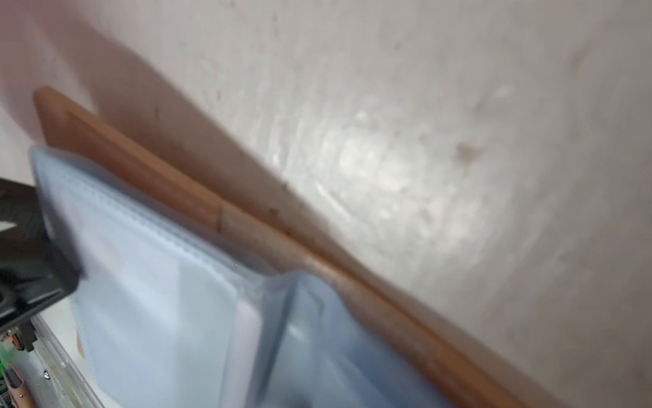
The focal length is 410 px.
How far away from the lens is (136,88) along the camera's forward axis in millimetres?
90

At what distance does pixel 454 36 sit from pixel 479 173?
1.5 cm

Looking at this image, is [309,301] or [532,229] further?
[309,301]

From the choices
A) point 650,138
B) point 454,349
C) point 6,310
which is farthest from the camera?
point 6,310

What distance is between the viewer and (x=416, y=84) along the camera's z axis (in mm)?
53

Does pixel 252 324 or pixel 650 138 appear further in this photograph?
pixel 252 324

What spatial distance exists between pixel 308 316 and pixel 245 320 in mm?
15

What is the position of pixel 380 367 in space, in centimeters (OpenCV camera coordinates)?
(0.9, 2.6, 6.9)

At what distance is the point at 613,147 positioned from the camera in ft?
0.15

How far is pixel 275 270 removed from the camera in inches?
3.07

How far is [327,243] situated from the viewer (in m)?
0.07

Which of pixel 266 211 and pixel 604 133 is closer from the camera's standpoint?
pixel 604 133

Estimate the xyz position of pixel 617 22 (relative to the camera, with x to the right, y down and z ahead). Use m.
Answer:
(0.027, -0.016, 0.043)

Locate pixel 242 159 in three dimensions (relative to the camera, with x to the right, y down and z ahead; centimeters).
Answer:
(-1.7, -0.8, 7.7)

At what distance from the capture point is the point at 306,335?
77mm

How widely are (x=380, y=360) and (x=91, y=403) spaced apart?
299 millimetres

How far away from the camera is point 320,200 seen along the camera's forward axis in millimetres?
70

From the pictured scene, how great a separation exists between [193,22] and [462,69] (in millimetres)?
47

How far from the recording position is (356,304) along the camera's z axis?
71 millimetres

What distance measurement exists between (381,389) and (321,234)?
27 millimetres

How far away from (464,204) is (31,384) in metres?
0.66

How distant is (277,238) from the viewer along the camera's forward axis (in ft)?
0.25

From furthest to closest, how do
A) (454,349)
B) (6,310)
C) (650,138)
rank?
(6,310), (454,349), (650,138)
